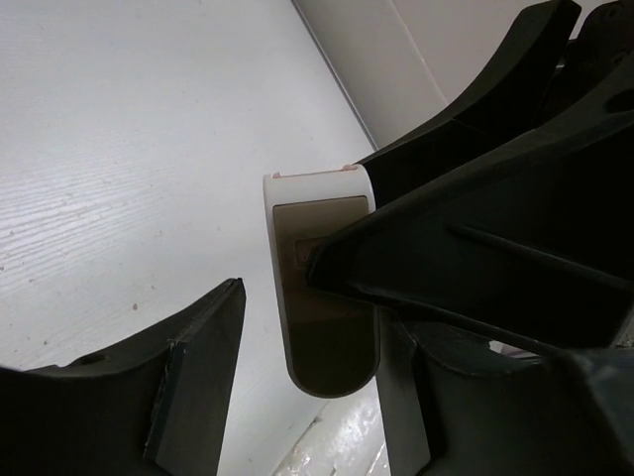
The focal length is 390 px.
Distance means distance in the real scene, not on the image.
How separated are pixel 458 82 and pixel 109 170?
2.037 feet

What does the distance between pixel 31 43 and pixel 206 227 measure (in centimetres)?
22.9

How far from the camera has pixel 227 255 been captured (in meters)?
0.43

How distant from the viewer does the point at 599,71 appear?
12.6cm

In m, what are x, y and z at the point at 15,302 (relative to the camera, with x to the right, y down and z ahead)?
(-0.220, 0.043, 0.277)

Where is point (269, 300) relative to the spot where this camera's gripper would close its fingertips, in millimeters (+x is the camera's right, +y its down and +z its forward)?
(-52, 50, 299)

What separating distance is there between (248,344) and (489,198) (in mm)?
354

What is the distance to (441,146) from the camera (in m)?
0.14

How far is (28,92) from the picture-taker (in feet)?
1.10

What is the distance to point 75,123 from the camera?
356mm

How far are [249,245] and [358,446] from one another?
0.898ft

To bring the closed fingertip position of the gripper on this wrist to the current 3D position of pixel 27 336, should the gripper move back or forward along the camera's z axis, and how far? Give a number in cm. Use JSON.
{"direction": "forward", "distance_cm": 12.6}

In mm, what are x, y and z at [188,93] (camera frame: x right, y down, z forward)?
(-160, -183, 471)

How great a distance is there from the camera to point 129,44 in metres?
0.43

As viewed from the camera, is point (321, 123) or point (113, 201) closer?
point (113, 201)

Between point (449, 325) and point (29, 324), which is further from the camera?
point (29, 324)

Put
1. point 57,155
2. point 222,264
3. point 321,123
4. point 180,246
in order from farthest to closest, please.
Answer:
1. point 321,123
2. point 222,264
3. point 180,246
4. point 57,155

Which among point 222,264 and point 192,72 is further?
point 192,72

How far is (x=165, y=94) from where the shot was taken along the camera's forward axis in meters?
0.44

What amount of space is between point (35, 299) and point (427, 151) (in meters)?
0.30

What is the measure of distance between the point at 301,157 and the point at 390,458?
52.7 centimetres

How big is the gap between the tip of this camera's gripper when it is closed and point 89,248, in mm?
259

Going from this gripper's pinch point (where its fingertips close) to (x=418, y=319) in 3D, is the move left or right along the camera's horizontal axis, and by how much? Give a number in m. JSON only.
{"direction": "right", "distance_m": 0.032}

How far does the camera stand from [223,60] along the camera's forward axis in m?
0.54

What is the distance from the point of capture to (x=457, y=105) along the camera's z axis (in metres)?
0.14

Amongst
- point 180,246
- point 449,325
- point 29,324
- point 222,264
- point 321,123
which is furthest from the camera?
point 321,123

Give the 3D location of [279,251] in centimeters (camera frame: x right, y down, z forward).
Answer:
(-1.0, 0.2, 9.8)
